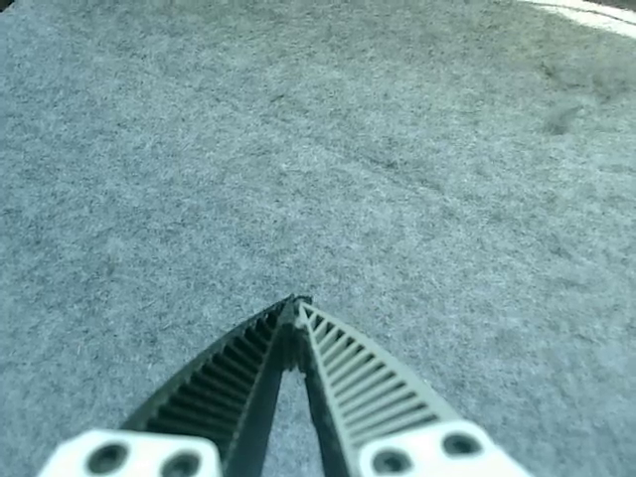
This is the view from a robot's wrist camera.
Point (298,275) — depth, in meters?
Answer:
The camera sees point (298,275) at a depth of 0.22 meters.
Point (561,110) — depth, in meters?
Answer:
The camera sees point (561,110) at a depth of 0.26 meters.
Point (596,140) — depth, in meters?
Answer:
The camera sees point (596,140) at a depth of 0.24 meters.
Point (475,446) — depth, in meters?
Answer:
The camera sees point (475,446) at a depth of 0.07 meters.
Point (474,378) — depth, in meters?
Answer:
The camera sees point (474,378) at a depth of 0.19 meters.
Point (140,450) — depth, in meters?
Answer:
The camera sees point (140,450) at a depth of 0.07 meters.
